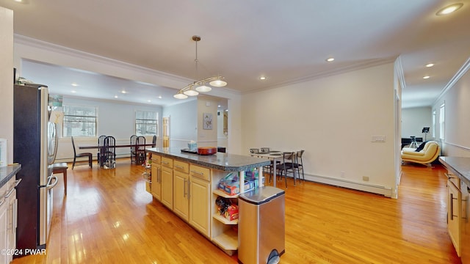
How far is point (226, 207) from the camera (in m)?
1.949
